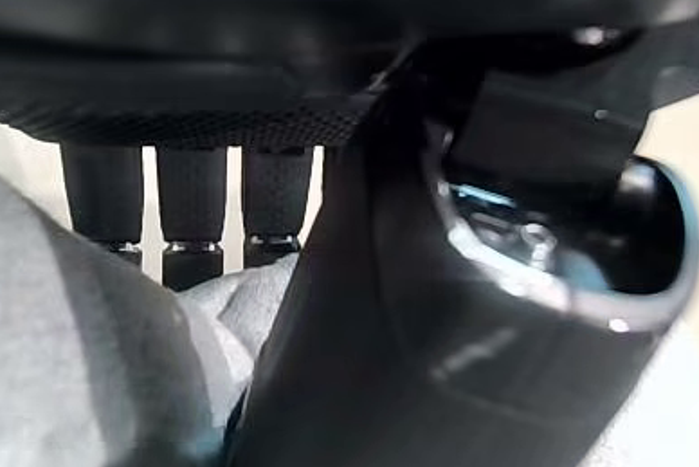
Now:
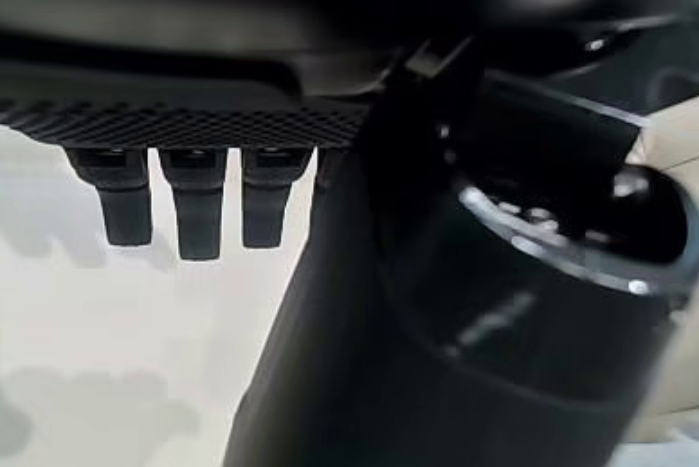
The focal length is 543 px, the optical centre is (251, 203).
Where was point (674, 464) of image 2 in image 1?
hidden
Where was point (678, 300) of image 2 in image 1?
on the gripper
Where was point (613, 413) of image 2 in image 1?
on the gripper
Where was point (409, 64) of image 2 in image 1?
on the gripper
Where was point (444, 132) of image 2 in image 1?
on the gripper
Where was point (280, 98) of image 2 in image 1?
on the gripper
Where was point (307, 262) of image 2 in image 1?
on the gripper
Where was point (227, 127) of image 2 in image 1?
on the gripper
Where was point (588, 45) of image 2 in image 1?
on the gripper
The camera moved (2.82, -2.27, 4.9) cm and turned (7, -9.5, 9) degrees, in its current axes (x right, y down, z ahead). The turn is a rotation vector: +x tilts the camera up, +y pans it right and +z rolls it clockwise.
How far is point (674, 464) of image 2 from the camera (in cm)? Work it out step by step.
Match in image 1: hidden, so can't triangulate
Depth ≈ 30.5 cm
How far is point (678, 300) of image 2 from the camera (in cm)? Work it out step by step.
Match in image 1: it moves with the camera, so can't triangulate
Depth ≈ 5.9 cm
